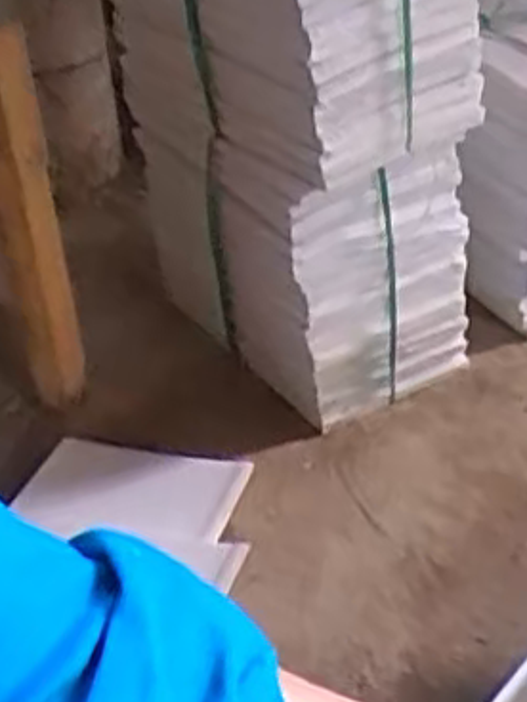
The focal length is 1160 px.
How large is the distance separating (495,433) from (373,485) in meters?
0.12

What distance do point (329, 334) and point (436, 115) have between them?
18.8 cm

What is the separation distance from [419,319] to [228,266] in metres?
0.17

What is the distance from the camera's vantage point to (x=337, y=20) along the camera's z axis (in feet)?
2.50

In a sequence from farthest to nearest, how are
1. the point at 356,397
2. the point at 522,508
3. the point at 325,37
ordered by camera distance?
the point at 356,397 > the point at 522,508 > the point at 325,37

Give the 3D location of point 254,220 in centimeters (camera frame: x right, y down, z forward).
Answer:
(-0.6, -10.3, 91.4)

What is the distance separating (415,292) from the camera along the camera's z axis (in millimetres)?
931

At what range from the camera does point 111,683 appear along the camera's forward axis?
0.24m

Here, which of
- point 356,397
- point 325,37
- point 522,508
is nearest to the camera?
point 325,37

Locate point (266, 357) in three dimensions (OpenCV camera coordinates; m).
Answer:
(0.003, 0.006, 0.991)

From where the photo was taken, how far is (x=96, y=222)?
4.602 ft

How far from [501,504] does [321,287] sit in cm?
21.4

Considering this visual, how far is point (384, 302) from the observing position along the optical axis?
0.93 m

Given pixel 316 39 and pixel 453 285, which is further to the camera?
pixel 453 285

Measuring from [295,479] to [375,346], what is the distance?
126mm

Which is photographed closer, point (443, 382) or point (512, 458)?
point (512, 458)

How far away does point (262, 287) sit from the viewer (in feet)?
3.10

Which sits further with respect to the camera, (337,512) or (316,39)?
(337,512)

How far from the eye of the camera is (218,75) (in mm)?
886

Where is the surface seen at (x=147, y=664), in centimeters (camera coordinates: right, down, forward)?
(-2.4, 6.6, 24.5)

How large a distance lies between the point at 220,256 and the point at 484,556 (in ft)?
1.14

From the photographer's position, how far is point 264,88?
84.9cm

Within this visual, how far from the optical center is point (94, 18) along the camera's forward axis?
1.38 metres
